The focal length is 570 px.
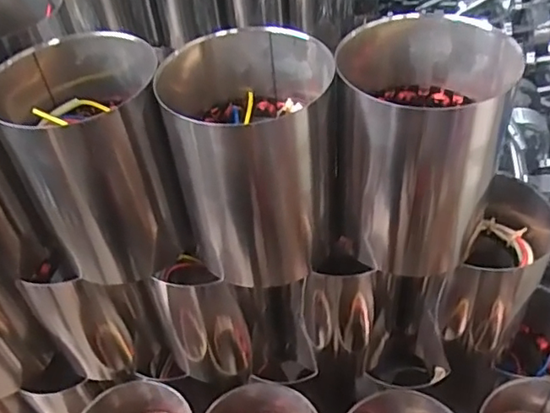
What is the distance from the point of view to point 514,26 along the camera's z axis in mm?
965

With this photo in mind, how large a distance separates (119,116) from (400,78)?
22.4cm

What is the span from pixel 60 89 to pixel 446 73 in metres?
0.312

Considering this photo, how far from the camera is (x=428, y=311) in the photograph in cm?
54.4

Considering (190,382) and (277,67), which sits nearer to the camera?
(277,67)

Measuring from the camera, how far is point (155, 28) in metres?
1.068

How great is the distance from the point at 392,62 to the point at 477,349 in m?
0.298

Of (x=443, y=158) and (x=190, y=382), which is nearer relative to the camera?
(x=443, y=158)

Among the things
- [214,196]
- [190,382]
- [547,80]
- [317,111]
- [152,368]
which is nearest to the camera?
[317,111]

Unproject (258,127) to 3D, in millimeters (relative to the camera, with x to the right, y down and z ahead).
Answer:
(-11, -52, 378)

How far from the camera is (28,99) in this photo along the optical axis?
0.443 meters

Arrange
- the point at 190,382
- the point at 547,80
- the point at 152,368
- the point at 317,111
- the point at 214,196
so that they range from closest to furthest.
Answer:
the point at 317,111 < the point at 214,196 < the point at 190,382 < the point at 152,368 < the point at 547,80

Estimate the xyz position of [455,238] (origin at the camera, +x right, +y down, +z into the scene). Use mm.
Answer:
(144, 26, 453)

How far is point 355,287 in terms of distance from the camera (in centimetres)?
50.5

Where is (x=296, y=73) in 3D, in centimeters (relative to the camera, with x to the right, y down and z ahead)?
(1.6, -10.3, 43.9)

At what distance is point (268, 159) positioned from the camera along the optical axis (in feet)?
1.316

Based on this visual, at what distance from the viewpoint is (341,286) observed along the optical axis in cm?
50.7

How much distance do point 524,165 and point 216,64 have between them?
0.402 metres

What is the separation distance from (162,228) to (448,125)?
0.242 metres

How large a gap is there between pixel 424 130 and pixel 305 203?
0.350 feet

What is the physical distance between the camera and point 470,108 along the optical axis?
1.216 feet

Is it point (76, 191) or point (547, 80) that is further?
point (547, 80)

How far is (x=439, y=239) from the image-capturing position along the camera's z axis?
458mm
